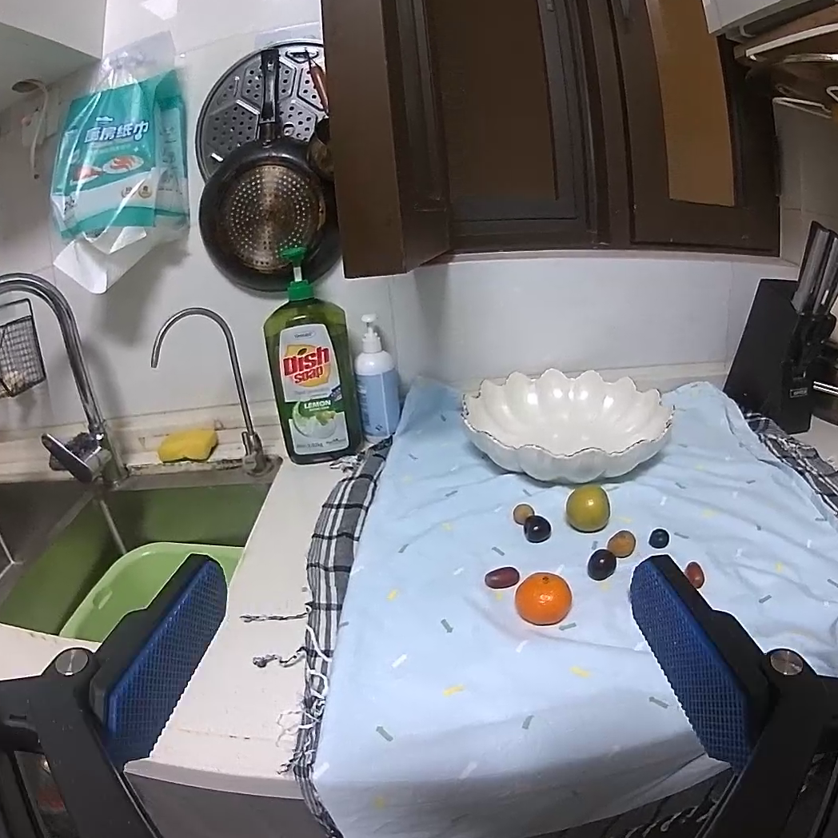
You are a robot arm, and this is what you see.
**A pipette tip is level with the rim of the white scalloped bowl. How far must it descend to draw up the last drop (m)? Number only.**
0.062

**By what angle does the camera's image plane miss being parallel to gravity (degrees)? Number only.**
22

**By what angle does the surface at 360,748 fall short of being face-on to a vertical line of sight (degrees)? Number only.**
0

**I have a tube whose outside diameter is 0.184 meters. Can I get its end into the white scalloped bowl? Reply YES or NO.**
YES

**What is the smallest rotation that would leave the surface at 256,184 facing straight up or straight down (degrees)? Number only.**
88

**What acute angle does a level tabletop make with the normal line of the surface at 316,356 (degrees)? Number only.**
0

